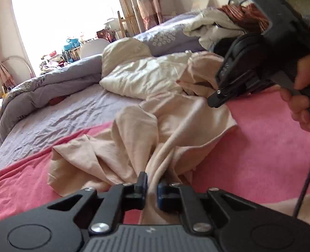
> the depth at the crumpled beige garment at pixel (141, 138)?
approximately 221 millimetres
> What's the camera depth reading for the cream quilt at pixel (151, 75)?
approximately 532 millimetres
> Hey, which is nearer the camera, the lilac sheet at pixel (70, 122) or the surface at (119, 48)?
the lilac sheet at pixel (70, 122)
